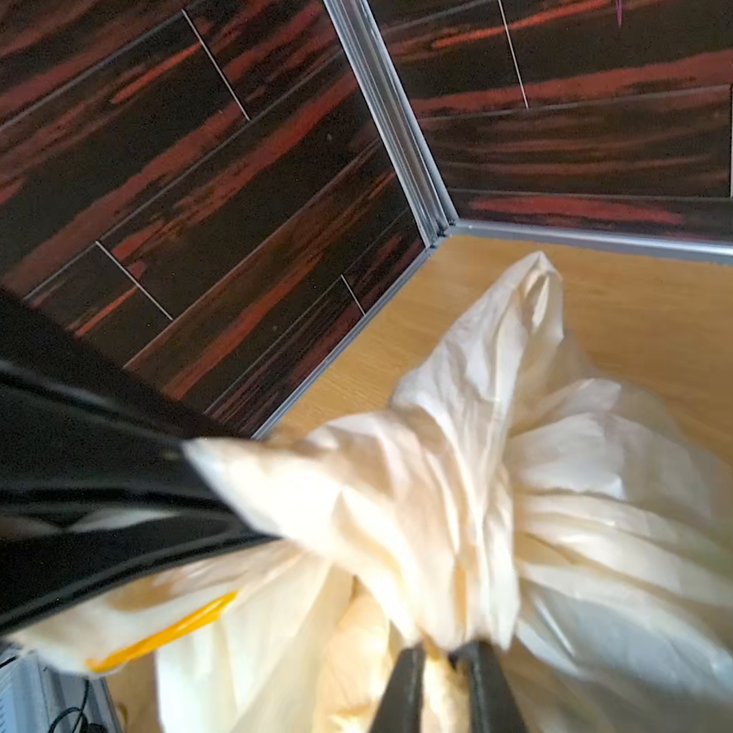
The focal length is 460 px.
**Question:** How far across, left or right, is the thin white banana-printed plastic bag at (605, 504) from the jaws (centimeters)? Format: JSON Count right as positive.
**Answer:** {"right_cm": 3.9}

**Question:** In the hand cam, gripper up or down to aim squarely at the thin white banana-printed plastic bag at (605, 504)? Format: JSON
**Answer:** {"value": "up"}

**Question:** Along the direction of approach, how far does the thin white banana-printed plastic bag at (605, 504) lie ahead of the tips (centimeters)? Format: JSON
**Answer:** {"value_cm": 3.4}

